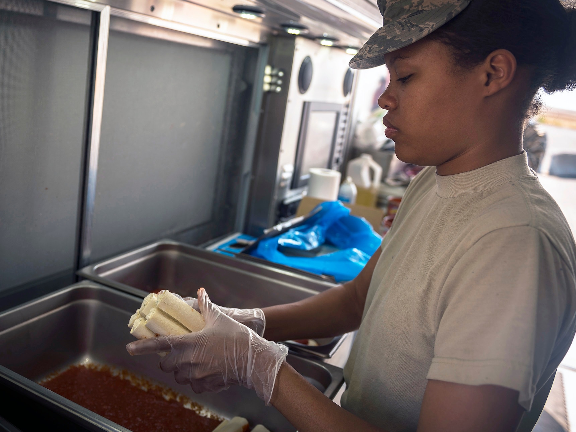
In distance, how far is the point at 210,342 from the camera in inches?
40.5

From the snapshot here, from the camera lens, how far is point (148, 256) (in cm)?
206

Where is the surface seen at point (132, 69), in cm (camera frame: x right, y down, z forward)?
(-61, -57, 186)

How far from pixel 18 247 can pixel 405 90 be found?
1326mm

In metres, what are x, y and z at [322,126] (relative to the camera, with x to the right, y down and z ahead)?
(0.23, -0.60, 3.19)

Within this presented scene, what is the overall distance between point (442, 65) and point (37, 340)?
140 cm

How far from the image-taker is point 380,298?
1.06m

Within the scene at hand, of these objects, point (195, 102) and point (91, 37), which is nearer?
point (91, 37)

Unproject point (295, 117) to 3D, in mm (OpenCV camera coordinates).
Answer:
(41, -569, 2751)

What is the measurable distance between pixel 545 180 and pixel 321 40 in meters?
12.3

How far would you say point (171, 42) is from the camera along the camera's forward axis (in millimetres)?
2010

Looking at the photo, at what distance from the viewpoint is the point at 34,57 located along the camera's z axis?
1.43 meters

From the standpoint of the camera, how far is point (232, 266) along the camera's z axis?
2080 millimetres

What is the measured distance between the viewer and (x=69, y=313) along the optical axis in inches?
62.9

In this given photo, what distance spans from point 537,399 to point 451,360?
13.4 inches

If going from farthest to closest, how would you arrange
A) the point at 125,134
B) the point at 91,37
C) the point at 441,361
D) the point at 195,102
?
the point at 195,102 → the point at 125,134 → the point at 91,37 → the point at 441,361

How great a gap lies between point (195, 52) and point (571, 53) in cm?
169

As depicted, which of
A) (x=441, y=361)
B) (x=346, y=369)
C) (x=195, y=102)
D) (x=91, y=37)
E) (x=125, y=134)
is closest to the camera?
(x=441, y=361)

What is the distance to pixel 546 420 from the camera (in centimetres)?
322

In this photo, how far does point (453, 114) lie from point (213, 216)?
1974 mm

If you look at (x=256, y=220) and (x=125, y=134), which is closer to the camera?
(x=125, y=134)

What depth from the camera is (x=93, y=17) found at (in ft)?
5.18

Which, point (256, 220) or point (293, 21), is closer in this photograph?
point (293, 21)
